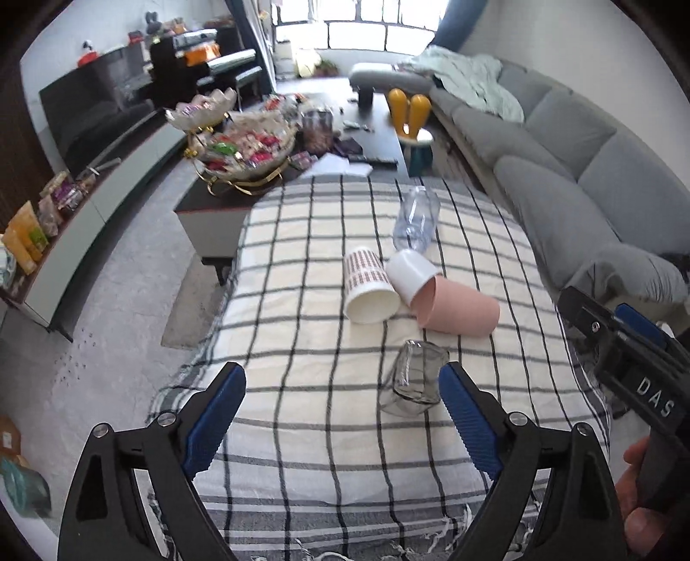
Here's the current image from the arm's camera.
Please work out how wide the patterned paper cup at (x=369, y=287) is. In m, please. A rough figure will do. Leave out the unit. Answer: 0.06
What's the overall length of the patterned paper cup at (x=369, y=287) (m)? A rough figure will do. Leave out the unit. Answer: 0.10
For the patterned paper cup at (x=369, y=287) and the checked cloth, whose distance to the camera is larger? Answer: checked cloth
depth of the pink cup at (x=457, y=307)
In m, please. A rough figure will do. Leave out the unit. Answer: 0.31
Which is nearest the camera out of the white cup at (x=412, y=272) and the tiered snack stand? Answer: white cup
